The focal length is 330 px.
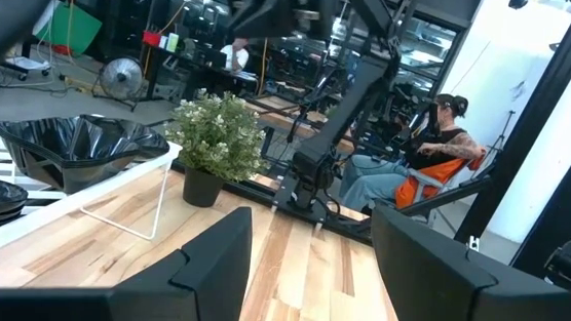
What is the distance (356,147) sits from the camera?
7.526 ft

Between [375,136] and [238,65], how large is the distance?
204.6 centimetres

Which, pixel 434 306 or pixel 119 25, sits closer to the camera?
pixel 434 306

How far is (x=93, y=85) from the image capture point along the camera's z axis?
12.841 feet

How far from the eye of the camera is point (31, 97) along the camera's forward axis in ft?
10.633

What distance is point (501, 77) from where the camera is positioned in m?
3.479

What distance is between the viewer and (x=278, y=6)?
0.430 metres

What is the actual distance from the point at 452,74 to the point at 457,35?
0.410 meters

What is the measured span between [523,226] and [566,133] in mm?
954

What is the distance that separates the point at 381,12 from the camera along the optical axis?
67.7 centimetres

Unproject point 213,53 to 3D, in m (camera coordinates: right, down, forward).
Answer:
(-0.861, -1.265, 3.965)

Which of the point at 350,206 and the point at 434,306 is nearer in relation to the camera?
the point at 434,306

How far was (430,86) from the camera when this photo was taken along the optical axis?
12.154ft

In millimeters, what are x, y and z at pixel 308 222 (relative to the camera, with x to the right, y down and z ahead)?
(51, 138, 743)

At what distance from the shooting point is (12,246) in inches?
15.89

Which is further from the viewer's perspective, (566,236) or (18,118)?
(18,118)

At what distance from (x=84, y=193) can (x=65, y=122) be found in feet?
0.361
